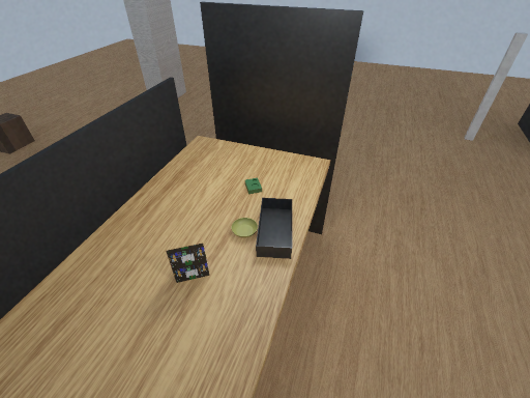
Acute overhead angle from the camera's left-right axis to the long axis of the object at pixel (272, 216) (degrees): 86 deg
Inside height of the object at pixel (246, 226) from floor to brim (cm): 1.9cm
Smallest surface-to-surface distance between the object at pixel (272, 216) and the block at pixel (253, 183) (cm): 9.1cm
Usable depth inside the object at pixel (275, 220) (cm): 5.0cm
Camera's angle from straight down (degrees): 49 deg
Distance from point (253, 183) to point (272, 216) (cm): 18.3cm
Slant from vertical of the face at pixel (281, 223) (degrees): 90 deg
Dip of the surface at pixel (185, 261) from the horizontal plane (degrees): 90 deg
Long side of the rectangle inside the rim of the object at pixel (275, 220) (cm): 22.2cm
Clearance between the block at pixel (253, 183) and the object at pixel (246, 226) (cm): 15.5cm
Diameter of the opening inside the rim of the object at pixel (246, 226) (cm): 8.5cm
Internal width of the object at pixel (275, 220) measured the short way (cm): 10.5cm
